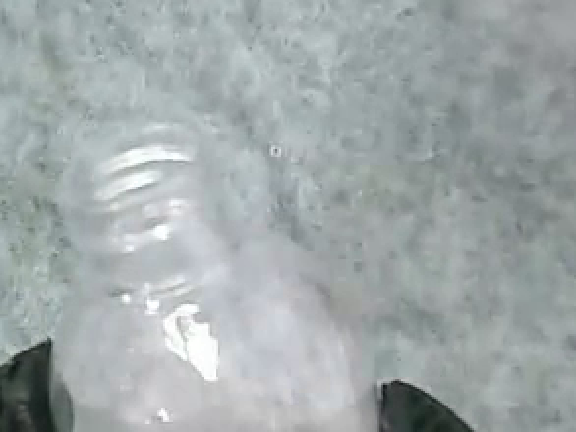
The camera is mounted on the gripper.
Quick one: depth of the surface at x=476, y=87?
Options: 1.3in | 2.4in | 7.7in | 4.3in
7.7in

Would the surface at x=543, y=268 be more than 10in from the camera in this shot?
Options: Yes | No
No

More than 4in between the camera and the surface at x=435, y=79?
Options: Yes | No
Yes

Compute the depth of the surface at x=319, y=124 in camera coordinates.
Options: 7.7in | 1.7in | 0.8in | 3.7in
7.7in

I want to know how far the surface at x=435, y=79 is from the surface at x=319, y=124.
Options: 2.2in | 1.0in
1.0in

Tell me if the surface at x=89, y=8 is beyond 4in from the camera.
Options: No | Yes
Yes

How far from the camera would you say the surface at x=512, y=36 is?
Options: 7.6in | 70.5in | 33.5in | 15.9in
7.6in

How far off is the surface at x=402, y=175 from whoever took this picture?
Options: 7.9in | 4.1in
7.9in

